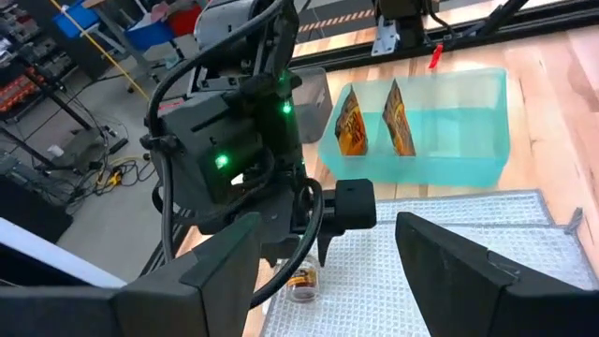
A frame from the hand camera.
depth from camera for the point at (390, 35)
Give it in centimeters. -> The point at (390, 35) sits about 69.3 cm away.
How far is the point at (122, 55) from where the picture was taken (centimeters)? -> Maybe 375.0 cm.
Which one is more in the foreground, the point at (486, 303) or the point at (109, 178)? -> The point at (486, 303) is closer.
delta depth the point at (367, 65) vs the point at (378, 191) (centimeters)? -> The gap is 23.2 cm.
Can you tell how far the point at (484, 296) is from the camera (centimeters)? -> Approximately 6.2 cm.
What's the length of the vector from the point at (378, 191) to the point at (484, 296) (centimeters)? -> 40.9 cm or so.
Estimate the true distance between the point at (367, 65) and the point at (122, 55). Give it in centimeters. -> That's roughly 406.5 cm.
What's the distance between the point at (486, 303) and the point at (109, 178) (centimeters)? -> roughly 301.1 cm
